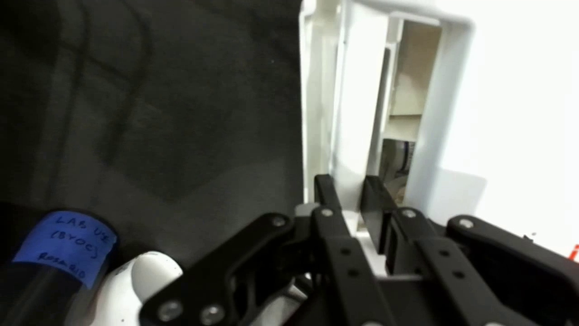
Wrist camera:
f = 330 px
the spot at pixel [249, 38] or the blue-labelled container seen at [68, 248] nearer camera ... spot at pixel [249, 38]
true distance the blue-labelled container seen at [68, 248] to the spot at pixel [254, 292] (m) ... 0.193
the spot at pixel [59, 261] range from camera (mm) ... 224
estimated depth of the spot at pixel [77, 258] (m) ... 0.233
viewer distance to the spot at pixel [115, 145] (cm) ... 22.8
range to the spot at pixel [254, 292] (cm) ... 10.5
